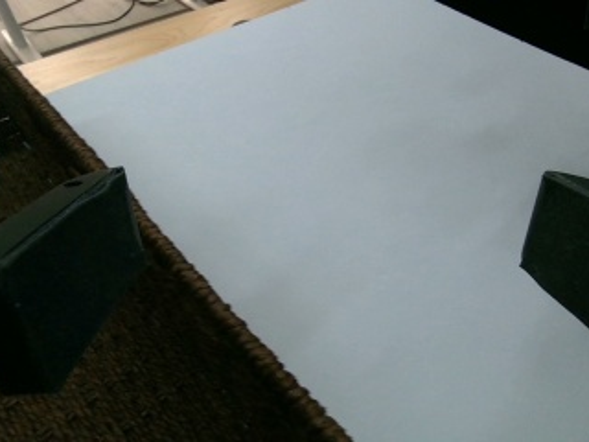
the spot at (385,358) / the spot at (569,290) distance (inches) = 7.2
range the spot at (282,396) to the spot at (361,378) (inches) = 5.3
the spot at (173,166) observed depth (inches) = 13.3
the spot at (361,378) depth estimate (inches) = 9.3
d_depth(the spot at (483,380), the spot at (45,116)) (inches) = 1.9
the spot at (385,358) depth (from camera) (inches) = 9.7
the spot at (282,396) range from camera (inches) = 4.5
